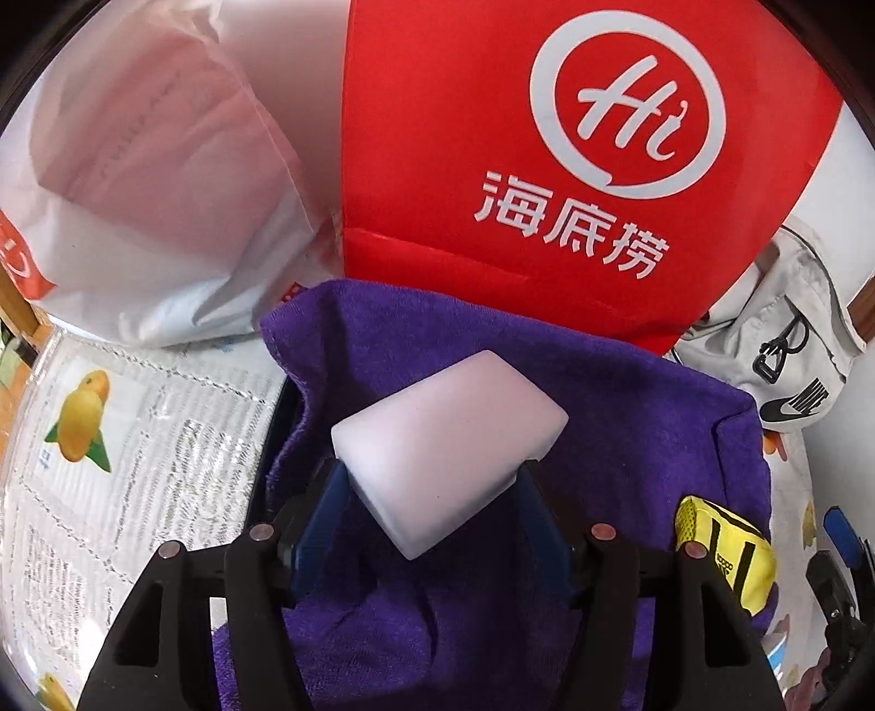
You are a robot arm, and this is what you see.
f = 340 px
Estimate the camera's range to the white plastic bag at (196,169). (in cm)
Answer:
8.8 centimeters
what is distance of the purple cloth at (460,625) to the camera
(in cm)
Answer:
11.9 centimeters
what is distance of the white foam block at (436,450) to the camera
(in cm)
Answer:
11.4 centimeters
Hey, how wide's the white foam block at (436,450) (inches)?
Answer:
2.0 inches
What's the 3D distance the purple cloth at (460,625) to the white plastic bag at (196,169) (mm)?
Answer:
221 millimeters
